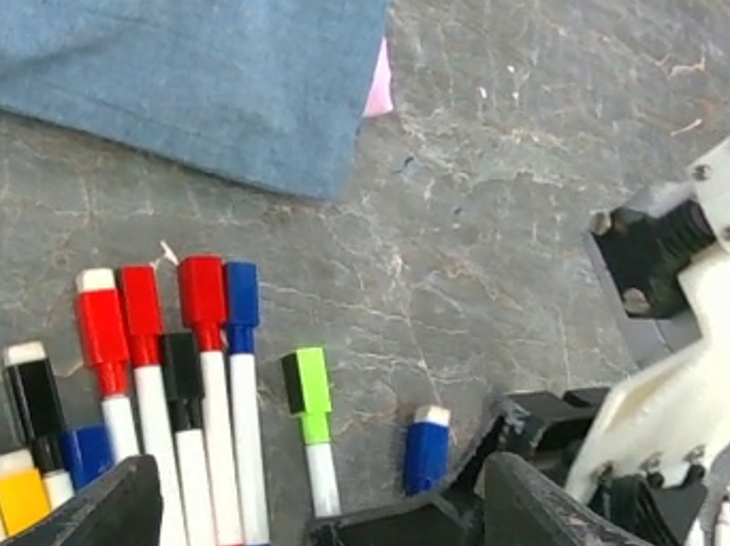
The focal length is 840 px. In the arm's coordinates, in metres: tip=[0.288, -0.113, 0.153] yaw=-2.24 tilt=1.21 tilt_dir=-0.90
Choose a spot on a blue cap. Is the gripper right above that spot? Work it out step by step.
Blue cap: pixel (242, 274)
Where the gripper would land: (93, 529)
Error right in the picture ≈ 0.043 m
Error up in the picture ≈ 0.090 m
Picture right, in the arm's axes = (cos(yaw), sin(yaw)) = (cos(-2.24), sin(-2.24)) = (-0.620, -0.784)
Picture up, in the arm's axes = (-sin(yaw), cos(yaw)) = (0.784, -0.620)
Move = error right × picture right + error up × picture up = 0.043 × (-0.620, -0.784) + 0.090 × (0.784, -0.620) = (0.044, -0.090) m
Goal = tip + move = (0.288, -0.113) + (0.044, -0.090) = (0.332, -0.203) m
Distance to move = √(0.044² + (-0.090)²) = 0.100 m
Lined up (within 0.02 m)? 0.100 ≥ 0.02, so no
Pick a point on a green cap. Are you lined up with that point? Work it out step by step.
Green cap: pixel (304, 367)
Where the gripper would land: (93, 529)
Error right in the picture ≈ 0.069 m
Error up in the picture ≈ 0.060 m
Picture right, in the arm's axes = (cos(yaw), sin(yaw)) = (cos(-2.24), sin(-2.24)) = (-0.620, -0.784)
Picture up, in the arm's axes = (-sin(yaw), cos(yaw)) = (0.784, -0.620)
Move = error right × picture right + error up × picture up = 0.069 × (-0.620, -0.784) + 0.060 × (0.784, -0.620) = (0.004, -0.091) m
Goal = tip + move = (0.288, -0.113) + (0.004, -0.091) = (0.292, -0.204) m
Distance to move = √(0.004² + (-0.091)²) = 0.091 m
Lined up (within 0.02 m)? 0.091 ≥ 0.02, so no
